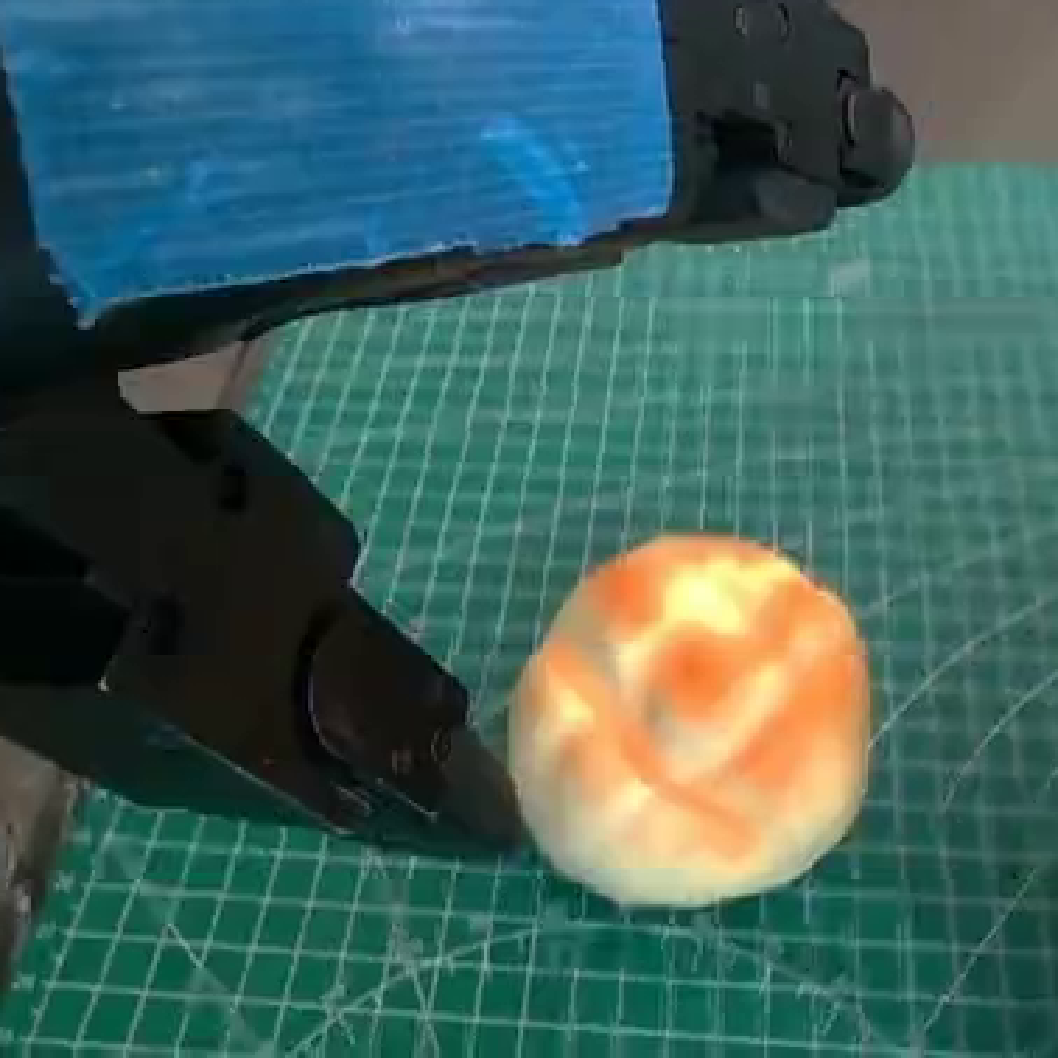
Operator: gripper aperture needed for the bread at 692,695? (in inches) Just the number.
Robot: 3.0
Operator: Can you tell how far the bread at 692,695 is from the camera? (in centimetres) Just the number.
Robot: 21.9
